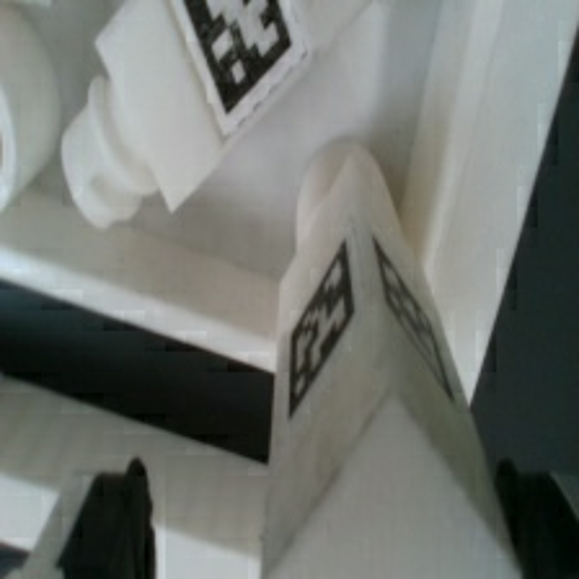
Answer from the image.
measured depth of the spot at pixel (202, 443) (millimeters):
182
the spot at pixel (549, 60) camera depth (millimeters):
109
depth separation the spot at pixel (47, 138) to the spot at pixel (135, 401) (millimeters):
39
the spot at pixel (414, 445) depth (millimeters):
63
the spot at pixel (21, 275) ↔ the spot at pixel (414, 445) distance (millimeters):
130
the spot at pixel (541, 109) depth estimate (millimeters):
112
